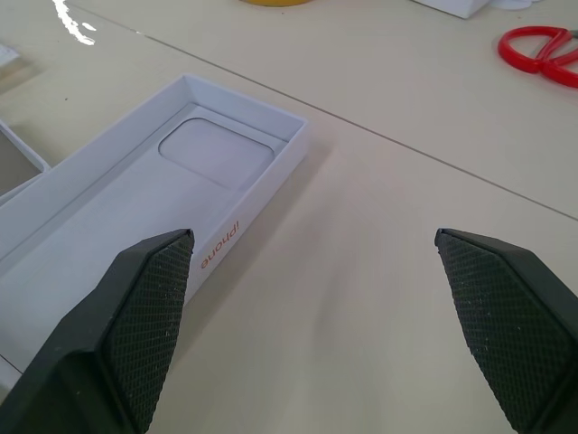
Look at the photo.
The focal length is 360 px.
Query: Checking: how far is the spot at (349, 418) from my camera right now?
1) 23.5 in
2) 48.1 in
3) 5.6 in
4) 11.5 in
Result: 3
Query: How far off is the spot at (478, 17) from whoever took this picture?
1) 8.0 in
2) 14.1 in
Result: 2
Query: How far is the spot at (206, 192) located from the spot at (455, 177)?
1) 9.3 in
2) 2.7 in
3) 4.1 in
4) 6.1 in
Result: 4
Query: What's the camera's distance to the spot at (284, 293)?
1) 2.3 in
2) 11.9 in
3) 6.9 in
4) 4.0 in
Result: 3
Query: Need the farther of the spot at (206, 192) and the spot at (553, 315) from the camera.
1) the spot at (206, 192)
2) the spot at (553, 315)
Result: 1
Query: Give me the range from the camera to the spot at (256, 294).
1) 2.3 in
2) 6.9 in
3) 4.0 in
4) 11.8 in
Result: 2
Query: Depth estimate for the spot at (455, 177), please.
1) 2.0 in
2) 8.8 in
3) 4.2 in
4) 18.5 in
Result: 2
